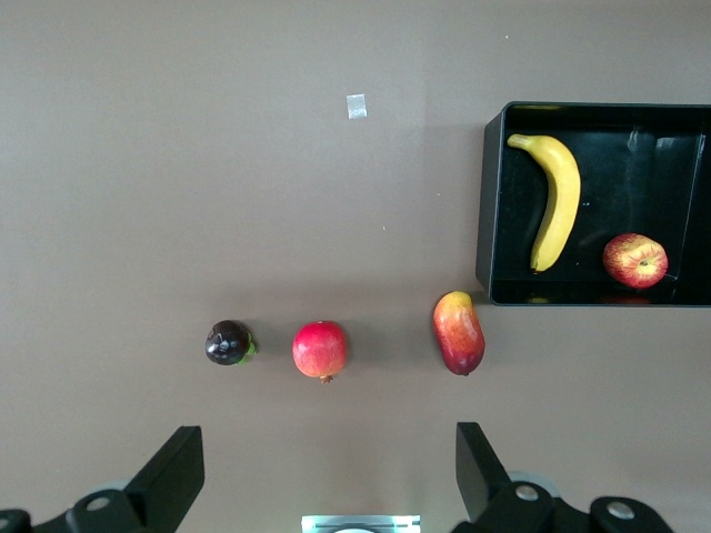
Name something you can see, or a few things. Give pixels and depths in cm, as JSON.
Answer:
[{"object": "box", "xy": [494, 200], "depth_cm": 52.4}]

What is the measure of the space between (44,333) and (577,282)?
0.793 metres

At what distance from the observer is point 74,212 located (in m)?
0.602

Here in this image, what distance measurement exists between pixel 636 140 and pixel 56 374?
0.911 metres

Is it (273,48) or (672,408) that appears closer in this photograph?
(273,48)

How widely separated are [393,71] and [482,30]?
126 millimetres

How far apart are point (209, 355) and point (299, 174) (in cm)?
28.0

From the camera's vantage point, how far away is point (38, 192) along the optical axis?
1.954 ft

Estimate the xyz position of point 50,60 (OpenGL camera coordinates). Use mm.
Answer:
(-405, 277, -561)

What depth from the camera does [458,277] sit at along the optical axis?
2.052ft

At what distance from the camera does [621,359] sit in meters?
0.654

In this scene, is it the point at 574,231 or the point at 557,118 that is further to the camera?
the point at 574,231

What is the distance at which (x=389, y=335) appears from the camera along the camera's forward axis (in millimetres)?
642

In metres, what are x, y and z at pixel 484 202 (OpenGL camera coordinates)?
(0.169, 0.092, -0.578)

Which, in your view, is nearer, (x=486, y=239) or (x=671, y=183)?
(x=486, y=239)

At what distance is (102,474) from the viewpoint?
2.255 feet

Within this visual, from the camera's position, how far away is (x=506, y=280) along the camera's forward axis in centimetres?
62.6

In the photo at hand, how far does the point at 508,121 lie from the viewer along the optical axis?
1.875 feet
